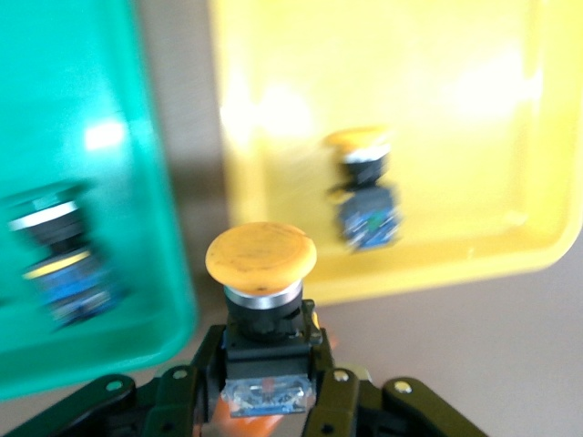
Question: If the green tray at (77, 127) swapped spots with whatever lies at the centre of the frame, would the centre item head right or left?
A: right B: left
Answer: B

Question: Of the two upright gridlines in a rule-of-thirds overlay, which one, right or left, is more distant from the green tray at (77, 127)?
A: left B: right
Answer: B

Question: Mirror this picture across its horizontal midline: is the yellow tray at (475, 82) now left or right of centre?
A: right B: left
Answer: A

